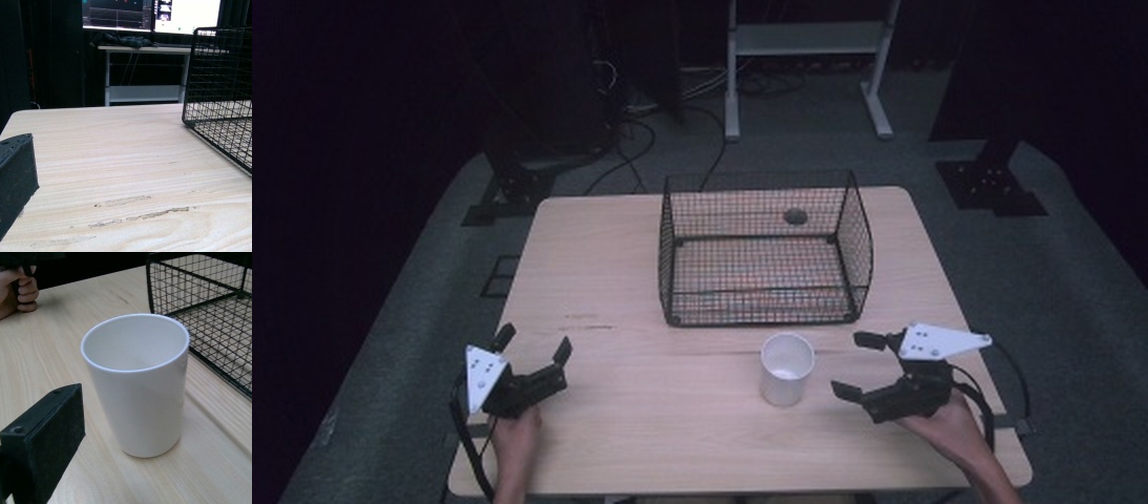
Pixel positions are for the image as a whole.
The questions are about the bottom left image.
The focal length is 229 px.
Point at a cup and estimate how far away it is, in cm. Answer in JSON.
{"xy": [139, 382], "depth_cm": 13.4}
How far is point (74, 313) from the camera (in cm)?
42.3
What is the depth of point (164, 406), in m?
0.158
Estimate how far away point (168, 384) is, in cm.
14.5
